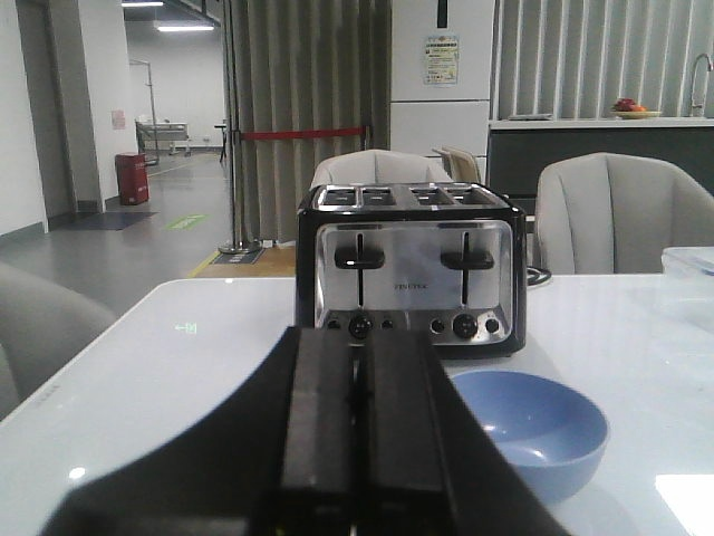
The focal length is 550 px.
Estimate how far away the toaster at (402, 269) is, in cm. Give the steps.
Actual size ≈ 25.1 cm
Endpoints: (296, 269), (524, 269)
Size in the image = 524 − 296 = 228 px
Depth = focal length × actual size / size in the image = 550 × 25.1 / 228 = 60.5 cm
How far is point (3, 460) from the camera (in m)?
0.46
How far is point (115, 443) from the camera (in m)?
0.48
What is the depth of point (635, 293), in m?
0.85
